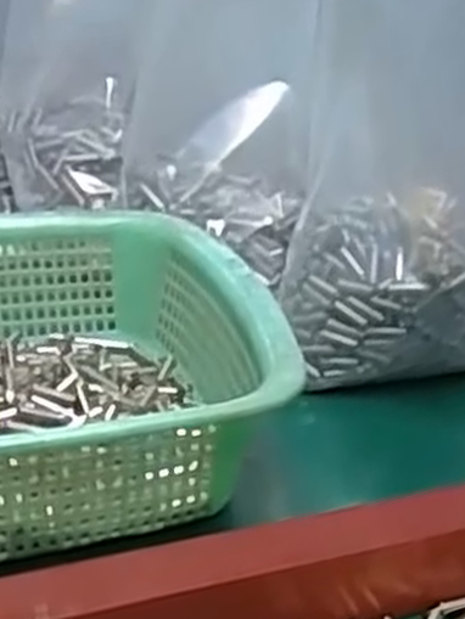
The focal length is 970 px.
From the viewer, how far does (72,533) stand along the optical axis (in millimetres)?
378

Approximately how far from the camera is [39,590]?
12.31 inches

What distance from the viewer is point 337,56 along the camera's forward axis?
53.7cm

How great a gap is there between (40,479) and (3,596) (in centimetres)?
5.4

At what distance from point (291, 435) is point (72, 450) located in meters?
0.196

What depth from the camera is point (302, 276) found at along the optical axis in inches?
20.47

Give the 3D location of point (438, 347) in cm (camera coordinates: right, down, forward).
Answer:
(10.9, 2.0, 50.7)

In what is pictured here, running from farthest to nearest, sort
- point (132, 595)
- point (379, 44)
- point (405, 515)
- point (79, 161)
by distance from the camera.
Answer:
point (79, 161)
point (379, 44)
point (405, 515)
point (132, 595)

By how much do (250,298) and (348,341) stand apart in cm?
8.3

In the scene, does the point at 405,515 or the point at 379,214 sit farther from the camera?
the point at 379,214

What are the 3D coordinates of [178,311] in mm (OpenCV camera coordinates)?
(-28, 2, 515)

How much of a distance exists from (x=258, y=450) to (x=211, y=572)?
0.205 m

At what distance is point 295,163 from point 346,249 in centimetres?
10.2

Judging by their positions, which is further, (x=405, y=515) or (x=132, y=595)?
(x=405, y=515)

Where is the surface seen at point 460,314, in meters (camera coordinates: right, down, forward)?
(0.118, 0.002, 0.499)

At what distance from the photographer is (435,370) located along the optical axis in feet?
1.730

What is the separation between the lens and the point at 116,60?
64.7 cm

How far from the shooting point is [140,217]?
54.2cm

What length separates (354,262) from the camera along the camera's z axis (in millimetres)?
501

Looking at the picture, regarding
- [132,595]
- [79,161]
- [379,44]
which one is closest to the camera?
[132,595]

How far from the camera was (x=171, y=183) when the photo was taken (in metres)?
0.582

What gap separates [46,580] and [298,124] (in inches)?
13.13
